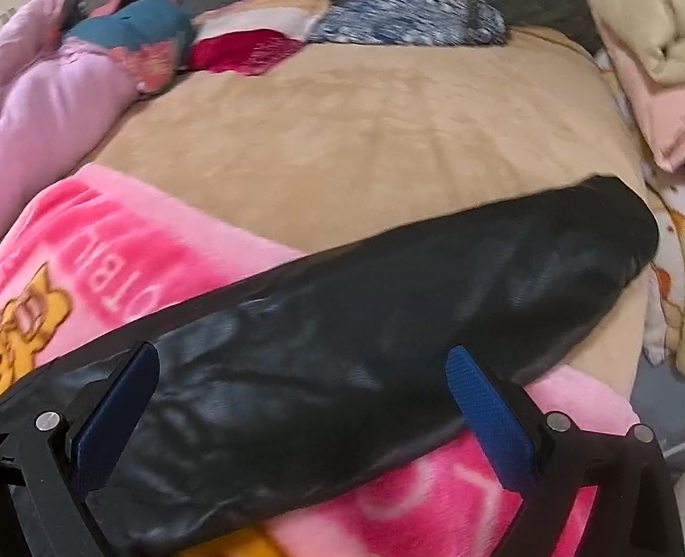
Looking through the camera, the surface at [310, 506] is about 0.148 meters away.
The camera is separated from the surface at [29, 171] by 0.444 meters.
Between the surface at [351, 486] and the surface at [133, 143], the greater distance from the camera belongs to the surface at [133, 143].
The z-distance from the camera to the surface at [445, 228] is 0.198 meters.
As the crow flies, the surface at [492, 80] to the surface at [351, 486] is 0.467 meters.
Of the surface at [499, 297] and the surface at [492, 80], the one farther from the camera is the surface at [492, 80].
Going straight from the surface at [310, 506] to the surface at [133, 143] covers 0.616 meters.
